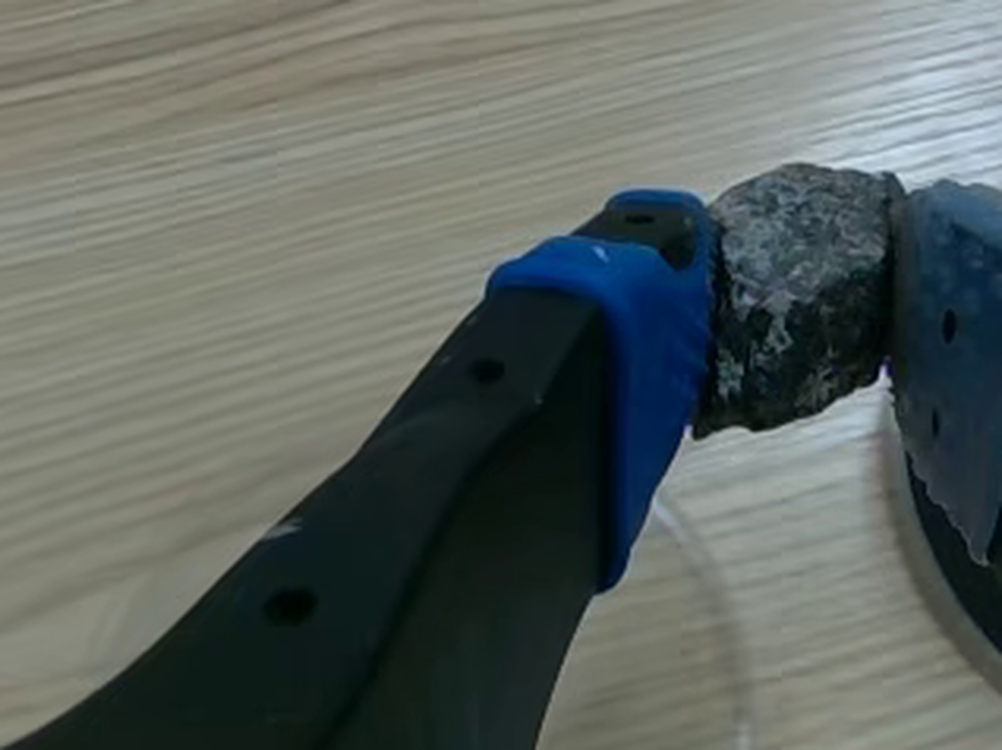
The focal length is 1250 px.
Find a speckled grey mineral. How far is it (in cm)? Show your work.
Pixel: (798, 294)
Opposite edges: (790, 421), (809, 166)
Size in the image = √((809 - 790)² + (421 - 166)²) = 256 px
Physical size ≈ 2.8 cm
Distance = focal length × physical size / size in the image = 1250 × 2.8 / 256 = 13.7 cm
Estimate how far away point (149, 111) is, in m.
0.21
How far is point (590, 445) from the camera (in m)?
0.11
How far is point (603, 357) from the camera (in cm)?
11.1
